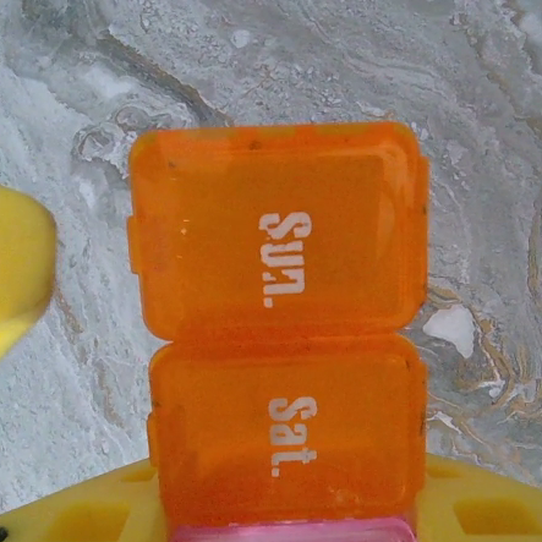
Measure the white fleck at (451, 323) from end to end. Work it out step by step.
Real span: about 1.8 cm
Opposite edges: (434, 313), (474, 338)
Span in pixels = sqrt((474 - 434)^2 + (338 - 313)^2) = 47 px
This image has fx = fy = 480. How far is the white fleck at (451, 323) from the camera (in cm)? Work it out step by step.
Depth = focal length * real span / span in pixels = 480 * 1.8 / 47 = 18.4 cm
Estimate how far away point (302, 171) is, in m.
0.063
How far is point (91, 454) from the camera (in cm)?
23.8
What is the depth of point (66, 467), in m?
0.241
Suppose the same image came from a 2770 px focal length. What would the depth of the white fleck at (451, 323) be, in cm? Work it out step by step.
Depth = focal length * real span / span in pixels = 2770 * 1.8 / 47 = 106.1 cm
